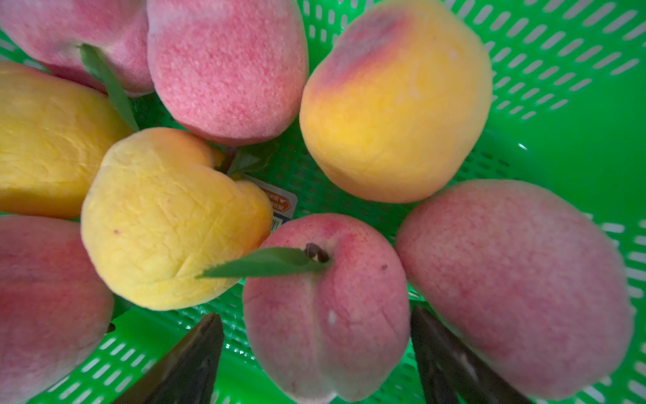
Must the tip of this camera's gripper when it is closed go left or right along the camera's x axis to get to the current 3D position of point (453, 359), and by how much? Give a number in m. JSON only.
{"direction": "right", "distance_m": 0.041}

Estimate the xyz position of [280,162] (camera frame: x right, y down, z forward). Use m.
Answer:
(-0.023, -0.021, 0.148)

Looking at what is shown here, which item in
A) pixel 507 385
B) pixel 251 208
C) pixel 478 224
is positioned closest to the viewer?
pixel 507 385

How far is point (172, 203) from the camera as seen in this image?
0.267 feet

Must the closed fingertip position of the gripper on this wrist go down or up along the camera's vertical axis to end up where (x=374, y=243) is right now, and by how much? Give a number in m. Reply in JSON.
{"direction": "up", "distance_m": 0.033}

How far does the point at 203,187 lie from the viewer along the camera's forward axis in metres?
0.09

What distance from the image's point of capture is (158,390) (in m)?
0.06

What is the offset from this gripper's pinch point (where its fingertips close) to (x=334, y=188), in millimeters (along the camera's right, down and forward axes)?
(11, -55, 51)

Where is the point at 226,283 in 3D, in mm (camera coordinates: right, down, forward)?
(-40, 36, 100)

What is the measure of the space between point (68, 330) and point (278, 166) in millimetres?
119

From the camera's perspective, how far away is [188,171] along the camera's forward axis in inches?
3.40

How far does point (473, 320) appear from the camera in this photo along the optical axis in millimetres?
77

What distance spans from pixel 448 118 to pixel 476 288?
0.180 feet

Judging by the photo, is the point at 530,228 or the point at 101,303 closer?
the point at 530,228

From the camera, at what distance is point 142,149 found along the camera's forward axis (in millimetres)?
84

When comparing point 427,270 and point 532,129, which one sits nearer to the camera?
point 427,270

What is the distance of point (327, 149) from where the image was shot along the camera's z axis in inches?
3.57

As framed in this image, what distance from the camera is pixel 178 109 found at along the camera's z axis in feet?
0.31

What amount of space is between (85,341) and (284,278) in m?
0.10

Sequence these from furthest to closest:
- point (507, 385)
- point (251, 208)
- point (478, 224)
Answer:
point (251, 208) > point (478, 224) > point (507, 385)

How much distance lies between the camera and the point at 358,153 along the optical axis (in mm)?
84

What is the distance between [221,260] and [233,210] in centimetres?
1.9

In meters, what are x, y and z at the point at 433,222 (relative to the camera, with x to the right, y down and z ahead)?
(0.048, 0.010, 0.092)

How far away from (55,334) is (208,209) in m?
0.08

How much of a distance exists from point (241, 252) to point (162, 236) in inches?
1.15

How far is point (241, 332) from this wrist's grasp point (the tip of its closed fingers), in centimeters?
8.2
